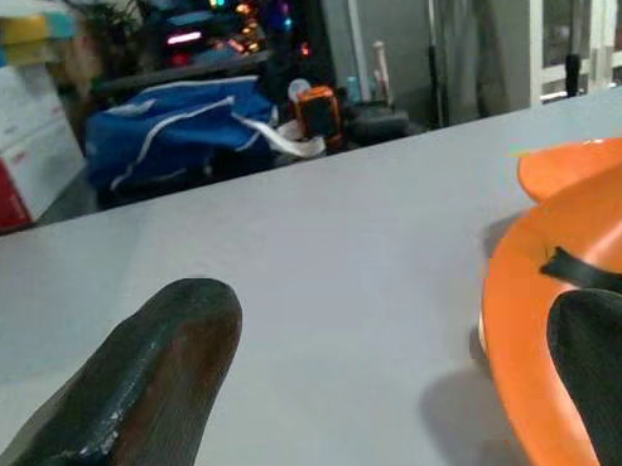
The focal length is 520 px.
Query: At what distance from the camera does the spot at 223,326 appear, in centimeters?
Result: I'd estimate 9.4 cm.
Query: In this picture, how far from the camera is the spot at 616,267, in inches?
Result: About 8.9 in from the camera.
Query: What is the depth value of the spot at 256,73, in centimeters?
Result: Roughly 103.4 cm from the viewpoint.
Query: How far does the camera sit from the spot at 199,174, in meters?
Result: 0.835 m, roughly.
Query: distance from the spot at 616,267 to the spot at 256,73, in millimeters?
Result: Just about 907 mm.
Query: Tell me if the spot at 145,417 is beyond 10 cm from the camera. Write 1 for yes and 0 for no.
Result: 0
